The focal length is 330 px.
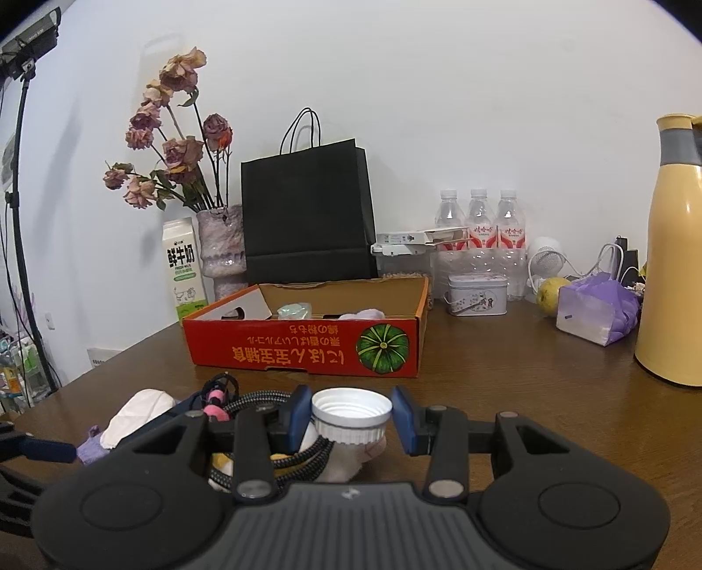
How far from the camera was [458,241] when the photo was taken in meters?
0.553

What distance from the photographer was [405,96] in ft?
1.868

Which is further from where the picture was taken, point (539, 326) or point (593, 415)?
point (539, 326)

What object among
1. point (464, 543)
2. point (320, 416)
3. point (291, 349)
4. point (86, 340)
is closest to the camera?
point (464, 543)

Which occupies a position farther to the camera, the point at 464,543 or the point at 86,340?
the point at 86,340

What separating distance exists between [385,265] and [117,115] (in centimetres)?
103.0

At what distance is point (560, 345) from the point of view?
38.0cm

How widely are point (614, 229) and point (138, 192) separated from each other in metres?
1.019

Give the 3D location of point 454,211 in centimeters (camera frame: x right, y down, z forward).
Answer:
(20.4, -20.8, 60.3)

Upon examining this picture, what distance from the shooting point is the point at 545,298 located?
46.9 cm

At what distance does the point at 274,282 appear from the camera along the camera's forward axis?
63.4 cm

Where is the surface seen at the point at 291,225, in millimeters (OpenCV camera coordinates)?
(-114, -172, 597)

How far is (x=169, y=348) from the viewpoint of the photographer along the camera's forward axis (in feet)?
1.713

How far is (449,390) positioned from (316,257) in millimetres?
372

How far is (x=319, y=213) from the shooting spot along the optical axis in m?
0.576

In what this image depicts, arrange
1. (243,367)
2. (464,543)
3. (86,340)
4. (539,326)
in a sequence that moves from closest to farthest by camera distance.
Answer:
1. (464,543)
2. (243,367)
3. (539,326)
4. (86,340)

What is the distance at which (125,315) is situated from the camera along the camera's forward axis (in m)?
0.925

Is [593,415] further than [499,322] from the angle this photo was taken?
No

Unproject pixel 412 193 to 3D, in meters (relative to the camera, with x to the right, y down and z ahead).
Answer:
(0.126, -0.254, 0.634)

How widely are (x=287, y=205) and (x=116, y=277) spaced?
0.742m

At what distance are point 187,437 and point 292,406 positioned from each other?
42 mm

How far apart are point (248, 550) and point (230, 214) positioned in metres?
0.666

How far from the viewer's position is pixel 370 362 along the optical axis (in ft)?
1.185
